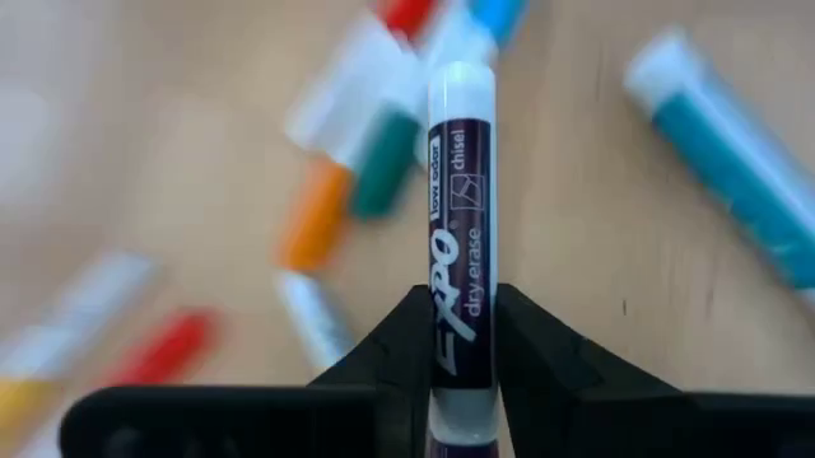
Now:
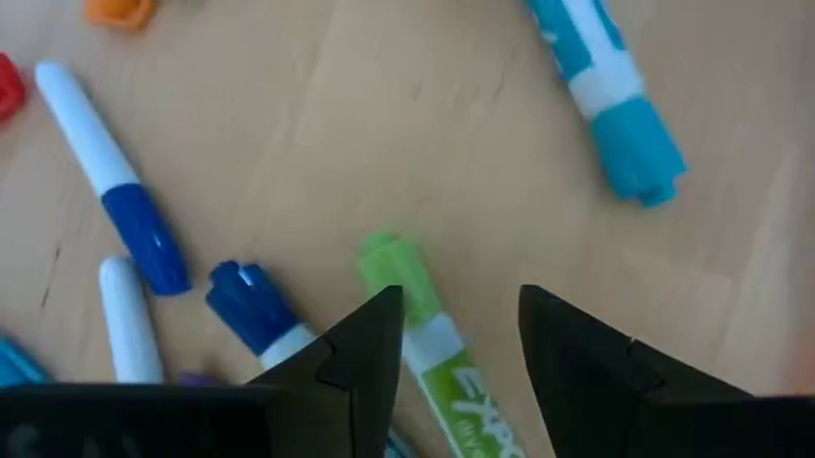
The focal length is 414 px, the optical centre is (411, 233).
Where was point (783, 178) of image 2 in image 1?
out of view
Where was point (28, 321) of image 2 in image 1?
out of view
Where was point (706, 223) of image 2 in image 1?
out of view
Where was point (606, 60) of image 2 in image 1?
out of view
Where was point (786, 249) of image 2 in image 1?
out of view
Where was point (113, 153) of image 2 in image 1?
hidden
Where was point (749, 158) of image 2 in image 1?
out of view
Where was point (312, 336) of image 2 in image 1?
on the gripper
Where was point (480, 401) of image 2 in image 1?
out of view
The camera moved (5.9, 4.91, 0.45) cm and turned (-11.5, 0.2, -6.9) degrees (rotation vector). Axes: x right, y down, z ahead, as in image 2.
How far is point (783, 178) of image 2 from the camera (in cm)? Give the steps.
Match in image 1: out of view, so can't triangulate
Depth by eye ≈ 11.7 cm
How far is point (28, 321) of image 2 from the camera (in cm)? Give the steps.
Match in image 1: out of view, so can't triangulate
Depth by eye ≈ 13.3 cm
